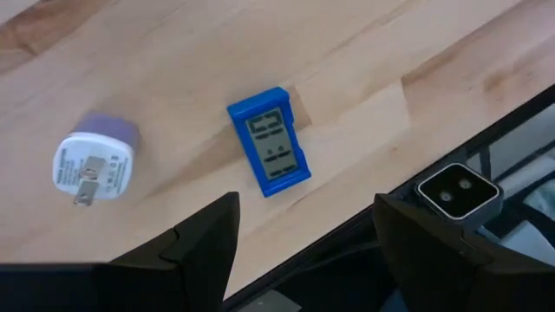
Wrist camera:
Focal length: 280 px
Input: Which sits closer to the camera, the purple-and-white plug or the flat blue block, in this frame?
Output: The purple-and-white plug
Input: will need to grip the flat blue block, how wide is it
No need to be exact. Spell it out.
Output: Three centimetres
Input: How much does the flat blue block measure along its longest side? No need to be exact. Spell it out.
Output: Six centimetres
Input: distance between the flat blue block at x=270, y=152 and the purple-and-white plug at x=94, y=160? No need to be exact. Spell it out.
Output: Nine centimetres
